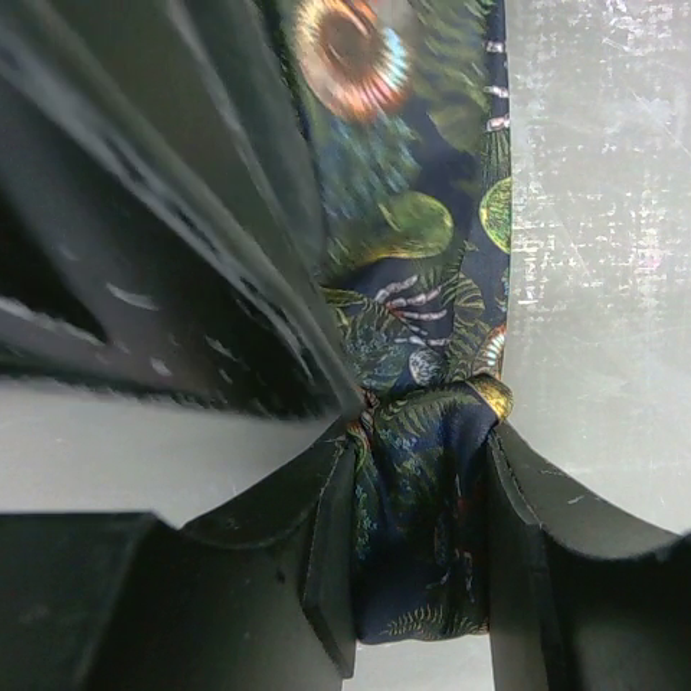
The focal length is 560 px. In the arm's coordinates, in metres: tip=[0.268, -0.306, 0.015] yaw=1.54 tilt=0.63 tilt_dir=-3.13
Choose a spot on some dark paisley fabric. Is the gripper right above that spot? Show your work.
Dark paisley fabric: at (415, 562)
Going straight down, the gripper lands at: (422, 418)
Error right in the picture ~ 0.001 m
Error up in the picture ~ -0.020 m
Picture right, in the arm's axes = (cos(yaw), sin(yaw)) = (cos(1.54), sin(1.54)) = (0.031, 1.000)
Picture up, in the arm's axes = (-sin(yaw), cos(yaw)) = (-1.000, 0.031)
Move = error right * picture right + error up * picture up = 0.001 * (0.031, 1.000) + (-0.020) * (-1.000, 0.031) = (0.020, 0.000) m
Goal = tip + move = (0.268, -0.306) + (0.020, 0.000) = (0.288, -0.306) m
Length of the move = sqrt(0.020**2 + 0.000**2) = 0.02000 m
Lined up (within 0.02 m)? 0.02000 >= 0.02, so no
